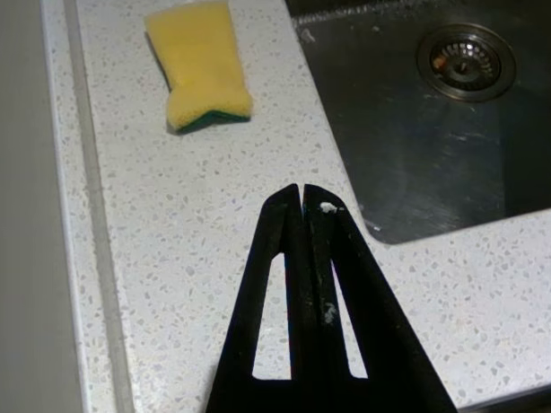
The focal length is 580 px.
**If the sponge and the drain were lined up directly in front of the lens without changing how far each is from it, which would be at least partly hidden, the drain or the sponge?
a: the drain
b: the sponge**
a: the drain

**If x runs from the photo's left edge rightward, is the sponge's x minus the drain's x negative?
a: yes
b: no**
a: yes

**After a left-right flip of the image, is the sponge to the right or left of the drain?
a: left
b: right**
b: right

